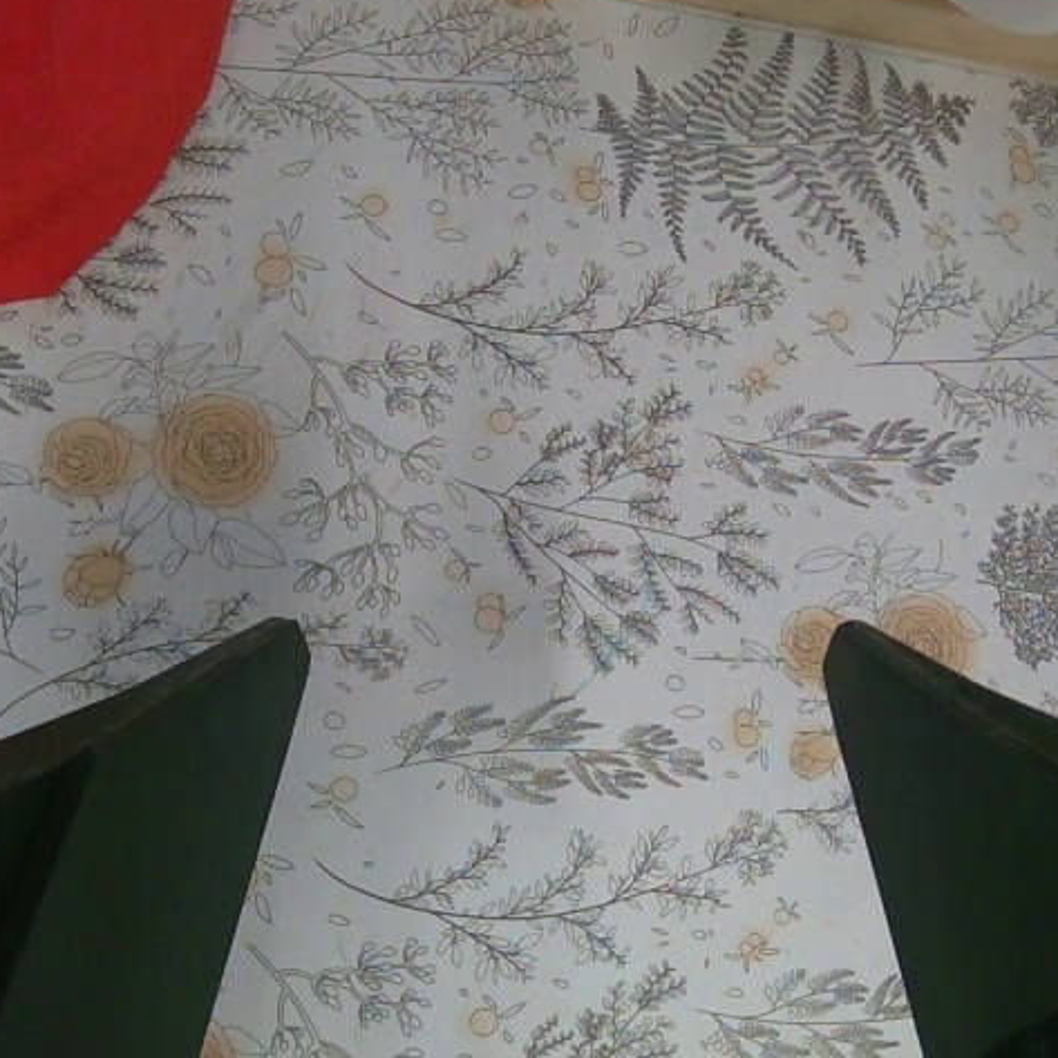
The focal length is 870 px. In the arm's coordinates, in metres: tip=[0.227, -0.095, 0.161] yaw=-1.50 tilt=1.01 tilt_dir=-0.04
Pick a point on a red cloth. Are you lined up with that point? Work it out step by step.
Red cloth: at (30, 108)
Going straight down, the gripper lands at: (495, 641)
Offset right in the picture ≈ -0.149 m
Offset up in the picture ≈ 0.163 m
Picture right, in the arm's axes = (cos(yaw), sin(yaw)) = (cos(-1.50), sin(-1.50)) = (0.071, -0.997)
Picture up, in the arm's axes = (-sin(yaw), cos(yaw)) = (0.997, 0.071)
Move = offset right * picture right + offset up * picture up = -0.149 * (0.071, -0.997) + 0.163 * (0.997, 0.071) = (0.152, 0.160) m
Target = tip + move = (0.227, -0.095) + (0.152, 0.160) = (0.379, 0.065) m
Length of the move = sqrt(0.152^2 + 0.160^2) = 0.221 m
Lined up (within 0.02 m)? 0.221 >= 0.02, so no
